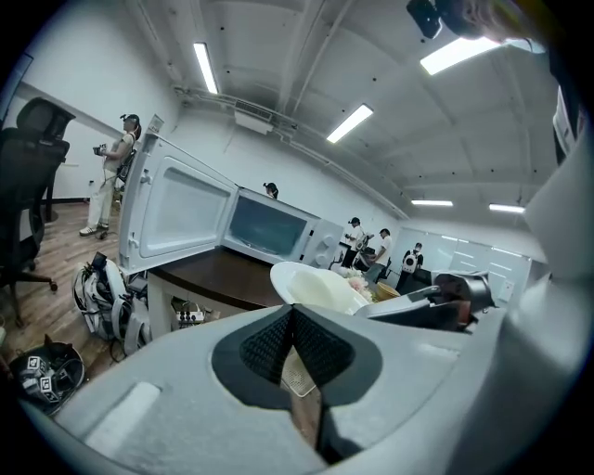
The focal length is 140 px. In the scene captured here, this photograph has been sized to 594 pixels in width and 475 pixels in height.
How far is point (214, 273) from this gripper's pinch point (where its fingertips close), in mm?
323

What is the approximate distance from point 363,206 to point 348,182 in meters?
0.946

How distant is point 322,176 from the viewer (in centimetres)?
382.7

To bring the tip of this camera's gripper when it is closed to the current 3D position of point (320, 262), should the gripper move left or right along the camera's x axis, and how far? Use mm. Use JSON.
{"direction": "right", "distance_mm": 83}

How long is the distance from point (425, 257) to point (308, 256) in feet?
16.713

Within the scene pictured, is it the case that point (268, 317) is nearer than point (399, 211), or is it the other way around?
point (268, 317)

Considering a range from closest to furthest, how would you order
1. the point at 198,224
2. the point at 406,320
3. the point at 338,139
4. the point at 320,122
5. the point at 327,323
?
the point at 327,323 → the point at 406,320 → the point at 198,224 → the point at 338,139 → the point at 320,122

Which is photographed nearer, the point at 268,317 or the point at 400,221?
the point at 268,317

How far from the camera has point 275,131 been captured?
9.832 ft

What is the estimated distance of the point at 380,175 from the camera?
145.77 inches

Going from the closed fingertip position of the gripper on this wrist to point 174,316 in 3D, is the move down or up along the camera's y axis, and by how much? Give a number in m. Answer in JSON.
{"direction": "down", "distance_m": 0.362}

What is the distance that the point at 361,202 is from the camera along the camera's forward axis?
4255 millimetres

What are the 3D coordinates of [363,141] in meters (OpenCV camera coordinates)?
(1.766, -2.524, 3.077)

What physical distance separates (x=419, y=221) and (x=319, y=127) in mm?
4605

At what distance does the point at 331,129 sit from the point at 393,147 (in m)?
1.647

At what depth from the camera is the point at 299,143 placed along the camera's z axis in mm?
3281

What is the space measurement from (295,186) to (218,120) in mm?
2871

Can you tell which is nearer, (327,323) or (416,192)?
(327,323)

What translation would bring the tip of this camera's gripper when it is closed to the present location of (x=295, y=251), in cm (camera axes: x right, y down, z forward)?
(-1.1, 0.7, 44.8)

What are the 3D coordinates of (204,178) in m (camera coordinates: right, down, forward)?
(-0.225, -0.143, 0.294)

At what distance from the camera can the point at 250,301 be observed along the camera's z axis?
29.0 cm

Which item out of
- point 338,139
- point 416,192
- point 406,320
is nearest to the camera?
point 406,320

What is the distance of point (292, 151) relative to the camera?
3.510m

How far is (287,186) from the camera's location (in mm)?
3670

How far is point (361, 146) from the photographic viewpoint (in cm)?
325.6

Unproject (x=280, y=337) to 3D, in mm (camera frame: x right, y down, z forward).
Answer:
(-11, 70, 84)

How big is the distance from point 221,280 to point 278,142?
4.080 m
